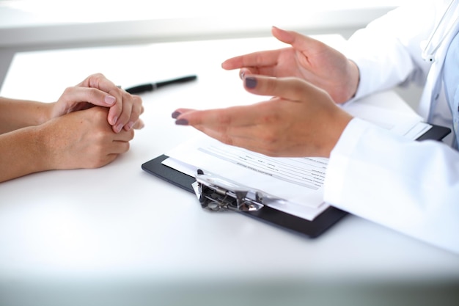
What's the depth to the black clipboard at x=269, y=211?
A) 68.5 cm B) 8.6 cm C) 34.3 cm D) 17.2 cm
A) 68.5 cm

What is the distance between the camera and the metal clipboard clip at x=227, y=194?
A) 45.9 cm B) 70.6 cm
B) 70.6 cm

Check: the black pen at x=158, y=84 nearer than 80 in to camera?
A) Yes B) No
A) Yes

